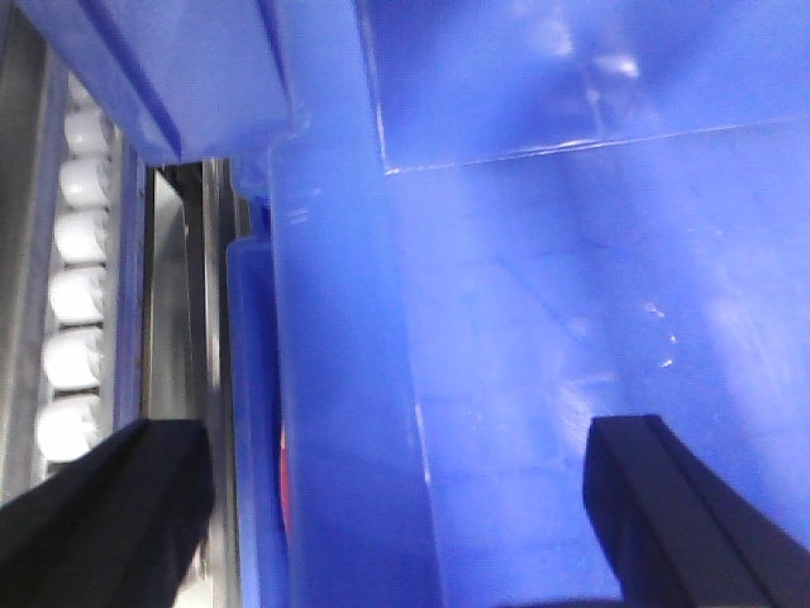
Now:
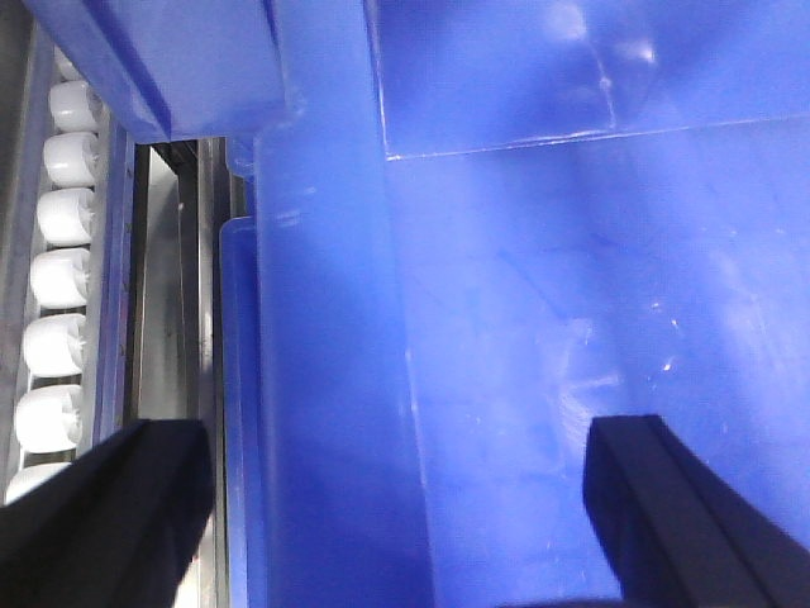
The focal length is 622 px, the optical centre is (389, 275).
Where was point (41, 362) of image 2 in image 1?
[60, 374]
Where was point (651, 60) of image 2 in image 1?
[633, 72]
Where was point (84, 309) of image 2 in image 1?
[101, 325]
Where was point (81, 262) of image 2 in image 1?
[98, 280]
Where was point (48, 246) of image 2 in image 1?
[66, 265]
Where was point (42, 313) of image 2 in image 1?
[61, 329]
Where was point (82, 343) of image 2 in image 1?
[100, 357]
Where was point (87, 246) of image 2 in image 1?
[103, 264]
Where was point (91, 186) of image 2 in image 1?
[106, 207]
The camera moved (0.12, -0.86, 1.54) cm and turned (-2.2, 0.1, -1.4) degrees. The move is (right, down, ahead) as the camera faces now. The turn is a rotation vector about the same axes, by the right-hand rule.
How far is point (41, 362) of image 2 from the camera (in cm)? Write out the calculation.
Same point in image 1: (60, 374)
Lens distortion: small
Corrected for the turn = (60, 374) rotated by (2.2, -0.1, 1.4) degrees = (58, 342)
Shift in y = 342 - 362 = -20 px
Pixels from centre = 342 - 275 = 67 px
Depth = (focal length * move down - pixels from centre * move ahead) / shift = (622 * (-0.86) - 67 * 1.54) / (-20) = (-534.92 - 103.18) / (-20) = -638.1 / (-20) = 31.9 cm
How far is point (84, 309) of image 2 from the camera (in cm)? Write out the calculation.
Same point in image 1: (101, 325)
Lens distortion: small
Corrected for the turn = (101, 325) rotated by (2.2, -0.1, 1.4) degrees = (99, 294)
Shift in x = 99 - 84 = 15 px
Pixels from centre = 99 - 389 = -290 px
Depth = (focal length * move right - pixels from centre * move ahead) / shift = (622 * 0.12 - (-290) * 1.54) / 15 = (74.64 - (-446.6)) / 15 = 521.24 / 15 = 34.7 cm
